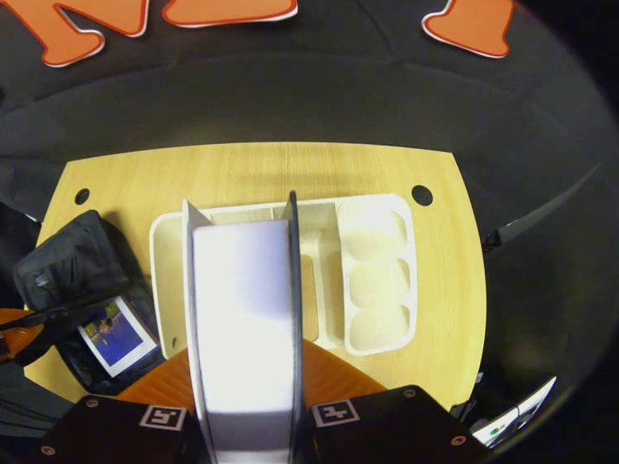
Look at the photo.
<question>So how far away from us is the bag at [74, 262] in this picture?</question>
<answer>34.5 centimeters</answer>
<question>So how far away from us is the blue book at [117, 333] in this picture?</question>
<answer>35.6 centimeters</answer>
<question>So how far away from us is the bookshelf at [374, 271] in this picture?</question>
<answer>32.7 centimeters</answer>
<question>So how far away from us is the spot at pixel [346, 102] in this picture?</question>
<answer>41.2 centimeters</answer>
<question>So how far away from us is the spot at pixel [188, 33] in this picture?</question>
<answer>21.0 centimeters</answer>
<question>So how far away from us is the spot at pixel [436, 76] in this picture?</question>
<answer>31.2 centimeters</answer>
